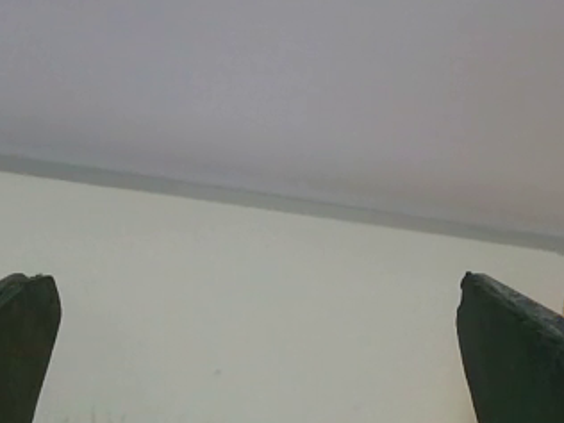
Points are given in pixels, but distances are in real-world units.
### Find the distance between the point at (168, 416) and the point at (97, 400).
5.3 cm

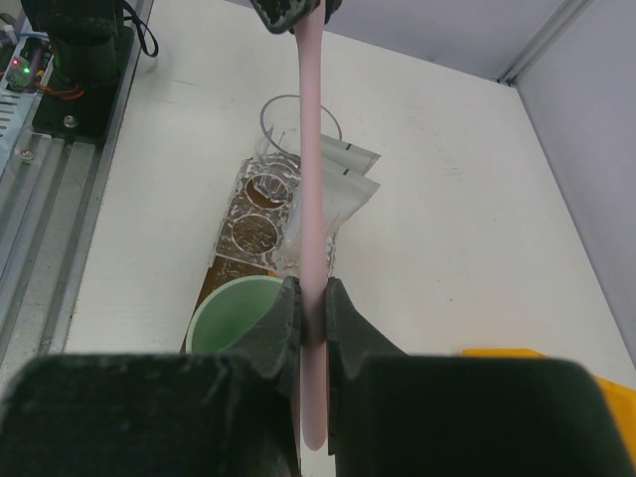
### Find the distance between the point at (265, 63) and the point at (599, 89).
57.3 cm

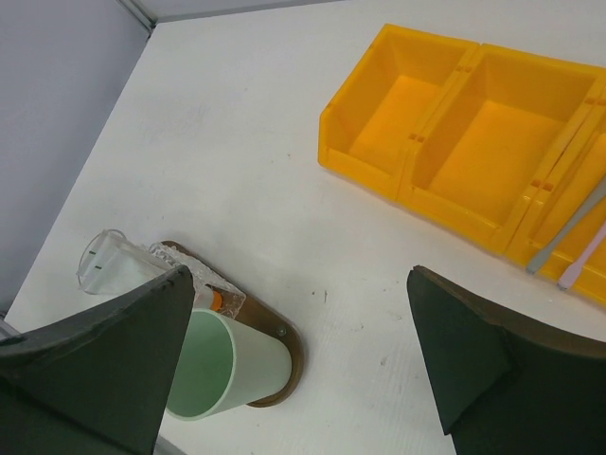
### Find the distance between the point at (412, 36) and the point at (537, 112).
16.2 cm

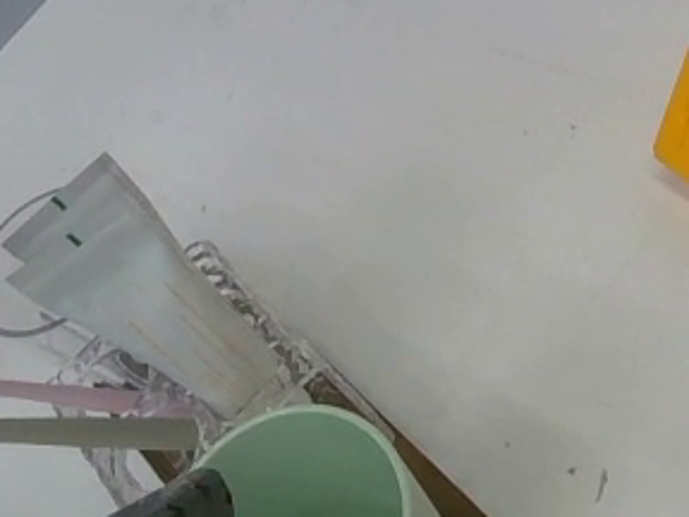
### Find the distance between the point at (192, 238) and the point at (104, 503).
17.2 cm

